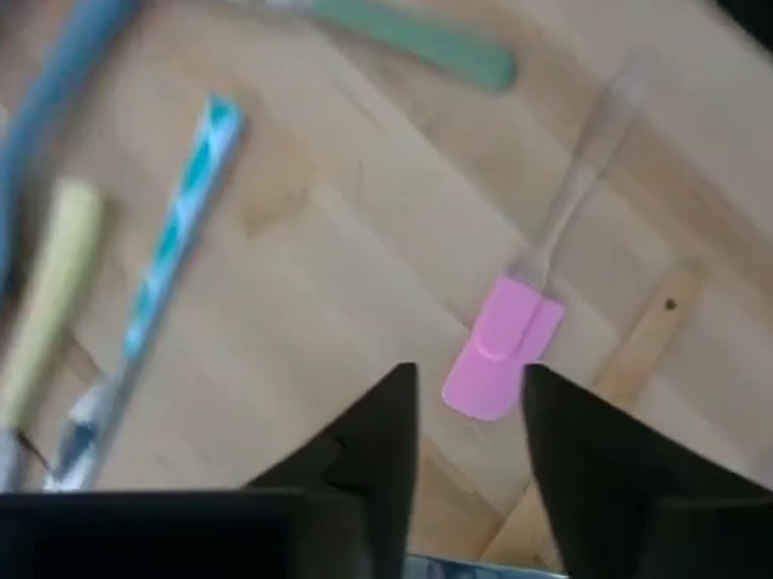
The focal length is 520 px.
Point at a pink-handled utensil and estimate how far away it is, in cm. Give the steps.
Pixel: (522, 314)
Opposite edges: (470, 415), (647, 62)
Apparent size = √((647 − 470)² + (415 − 62)²) = 395 px
Physical size ≈ 18.0 cm
Depth = focal length × physical size / apparent size = 520 × 18.0 / 395 = 23.7 cm
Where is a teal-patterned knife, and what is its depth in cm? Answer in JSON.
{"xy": [95, 412], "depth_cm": 22.7}
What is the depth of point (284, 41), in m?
0.25
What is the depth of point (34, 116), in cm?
22.9
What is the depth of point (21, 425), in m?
0.23
